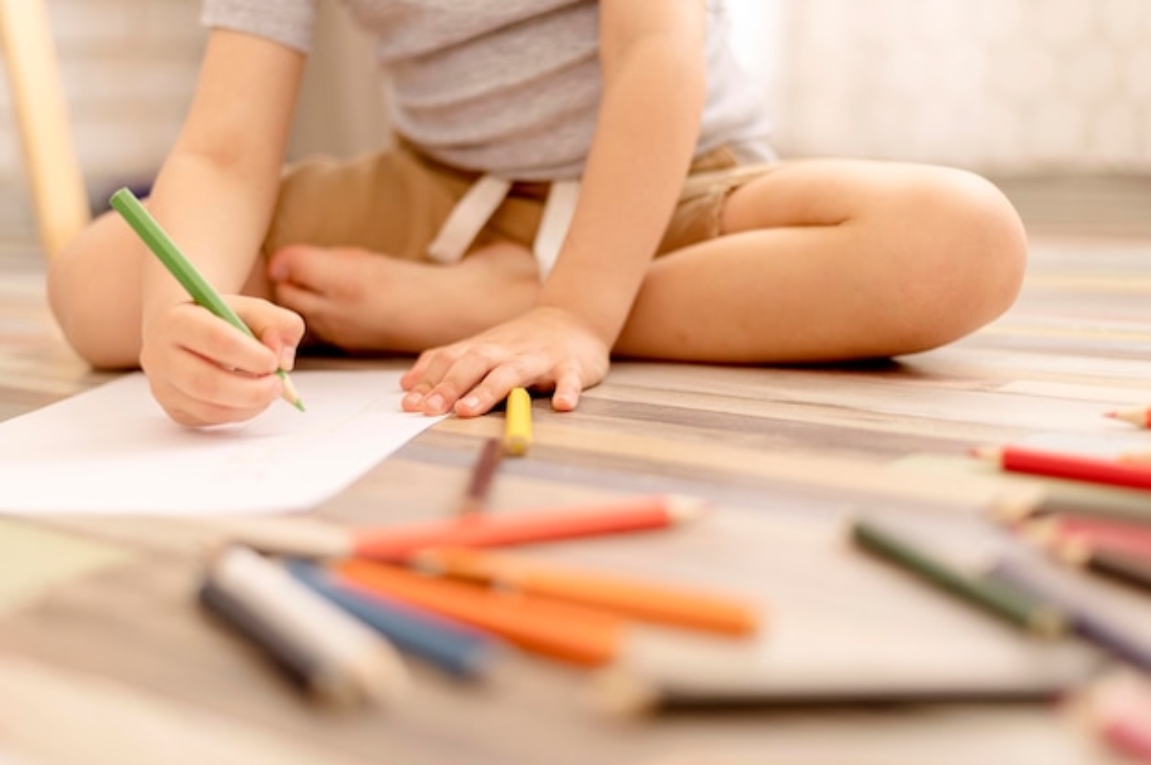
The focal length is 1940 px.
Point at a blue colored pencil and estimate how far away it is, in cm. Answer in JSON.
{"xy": [407, 624], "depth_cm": 76.1}
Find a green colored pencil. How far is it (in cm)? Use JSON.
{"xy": [186, 273], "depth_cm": 100.3}
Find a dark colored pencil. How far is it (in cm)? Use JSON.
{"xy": [962, 582], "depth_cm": 78.4}
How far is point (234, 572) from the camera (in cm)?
79.3
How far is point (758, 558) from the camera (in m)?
0.848
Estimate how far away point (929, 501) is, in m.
0.911
